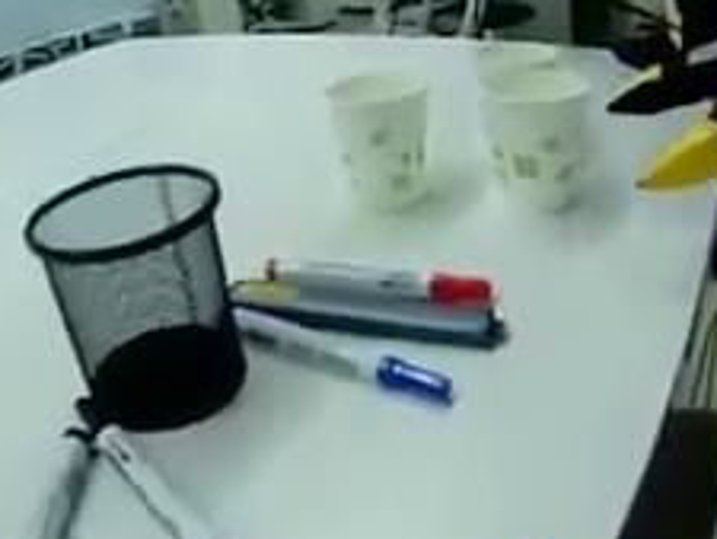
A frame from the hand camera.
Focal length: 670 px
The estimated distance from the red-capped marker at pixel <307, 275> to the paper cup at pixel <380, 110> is 12.2 cm.
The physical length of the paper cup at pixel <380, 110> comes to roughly 9.8 cm.
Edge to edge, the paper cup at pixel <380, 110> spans 6.0 cm.
